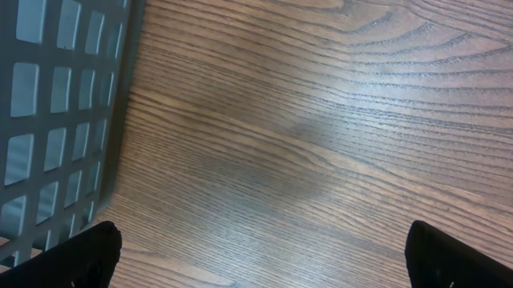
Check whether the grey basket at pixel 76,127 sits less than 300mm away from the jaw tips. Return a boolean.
true
